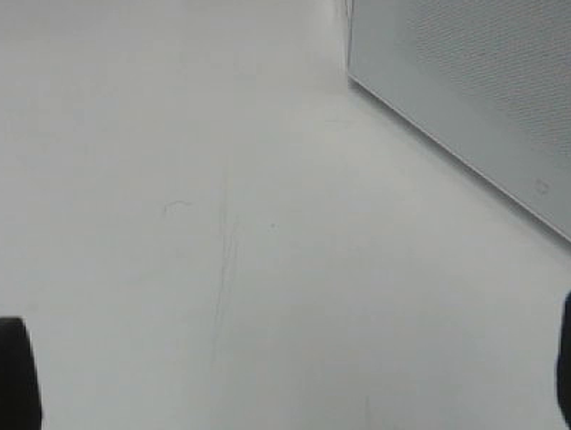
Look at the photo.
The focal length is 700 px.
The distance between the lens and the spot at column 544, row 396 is 39 centimeters.
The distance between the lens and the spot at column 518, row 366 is 40 centimeters.
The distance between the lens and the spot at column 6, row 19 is 62 centimeters.
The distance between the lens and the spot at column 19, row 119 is 54 centimeters.
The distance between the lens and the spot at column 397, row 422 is 38 centimeters.
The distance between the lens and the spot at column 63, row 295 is 44 centimeters.
